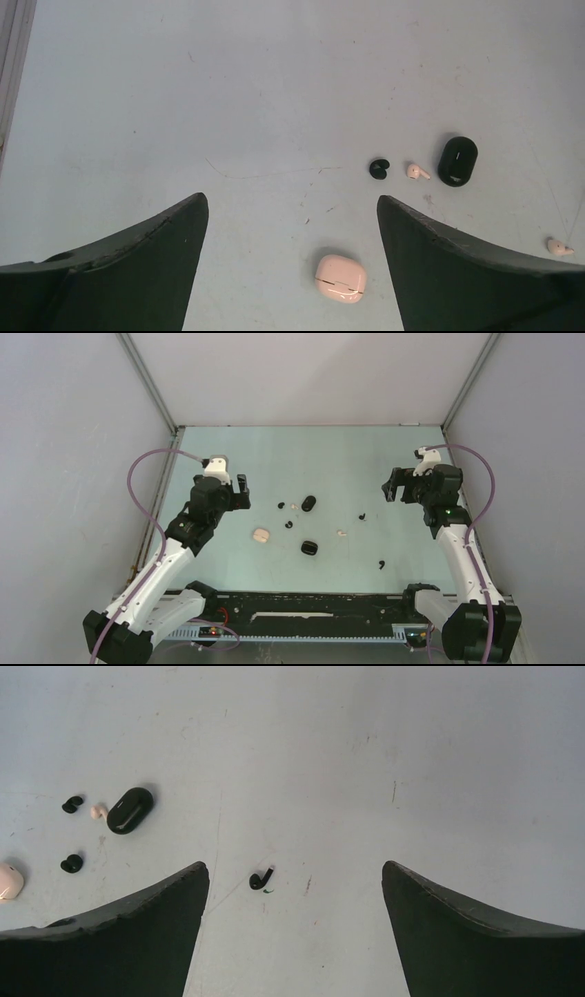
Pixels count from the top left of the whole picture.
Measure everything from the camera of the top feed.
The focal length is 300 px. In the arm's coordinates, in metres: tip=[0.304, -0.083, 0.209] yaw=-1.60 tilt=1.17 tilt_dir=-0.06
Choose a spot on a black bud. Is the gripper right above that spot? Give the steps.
Black bud: at (379, 169)
Where the gripper would land: (279, 232)
Gap right in the image ≈ 0.120 m
Gap up in the image ≈ 0.073 m
Image right, in the arm's axes = (cos(yaw), sin(yaw)) = (cos(-1.60), sin(-1.60)) = (-0.029, -1.000)
Image up, in the arm's axes = (-sin(yaw), cos(yaw)) = (1.000, -0.029)
Move = gap right × image right + gap up × image up = 0.120 × (-0.029, -1.000) + 0.073 × (1.000, -0.029) = (0.070, -0.122) m
Goal = tip + move = (0.304, -0.083) + (0.070, -0.122) = (0.374, -0.205) m
Distance to move = √(0.070² + (-0.122)²) = 0.141 m
Lined up (within 0.02 m)? 0.141 ≥ 0.02, so no
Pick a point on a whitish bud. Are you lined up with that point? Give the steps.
Whitish bud: at (417, 172)
Where the gripper would land: (279, 232)
Gap right in the image ≈ 0.168 m
Gap up in the image ≈ 0.070 m
Image right, in the arm's axes = (cos(yaw), sin(yaw)) = (cos(-1.60), sin(-1.60)) = (-0.029, -1.000)
Image up, in the arm's axes = (-sin(yaw), cos(yaw)) = (1.000, -0.029)
Move = gap right × image right + gap up × image up = 0.168 × (-0.029, -1.000) + 0.070 × (1.000, -0.029) = (0.065, -0.170) m
Goal = tip + move = (0.304, -0.083) + (0.065, -0.170) = (0.369, -0.253) m
Distance to move = √(0.065² + (-0.170)²) = 0.182 m
Lined up (within 0.02 m)? 0.182 ≥ 0.02, so no
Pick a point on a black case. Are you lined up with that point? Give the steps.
Black case: at (457, 161)
Where the gripper would land: (279, 232)
Gap right in the image ≈ 0.214 m
Gap up in the image ≈ 0.079 m
Image right, in the arm's axes = (cos(yaw), sin(yaw)) = (cos(-1.60), sin(-1.60)) = (-0.029, -1.000)
Image up, in the arm's axes = (-sin(yaw), cos(yaw)) = (1.000, -0.029)
Move = gap right × image right + gap up × image up = 0.214 × (-0.029, -1.000) + 0.079 × (1.000, -0.029) = (0.073, -0.216) m
Goal = tip + move = (0.304, -0.083) + (0.073, -0.216) = (0.377, -0.299) m
Distance to move = √(0.073² + (-0.216)²) = 0.228 m
Lined up (within 0.02 m)? 0.228 ≥ 0.02, so no
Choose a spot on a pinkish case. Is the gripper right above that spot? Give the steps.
Pinkish case: at (340, 278)
Where the gripper would land: (279, 232)
Gap right in the image ≈ 0.062 m
Gap up in the image ≈ -0.050 m
Image right, in the arm's axes = (cos(yaw), sin(yaw)) = (cos(-1.60), sin(-1.60)) = (-0.029, -1.000)
Image up, in the arm's axes = (-sin(yaw), cos(yaw)) = (1.000, -0.029)
Move = gap right × image right + gap up × image up = 0.062 × (-0.029, -1.000) + (-0.050) × (1.000, -0.029) = (-0.052, -0.061) m
Goal = tip + move = (0.304, -0.083) + (-0.052, -0.061) = (0.252, -0.144) m
Distance to move = √((-0.052)² + (-0.061)²) = 0.080 m
Lined up (within 0.02 m)? 0.080 ≥ 0.02, so no
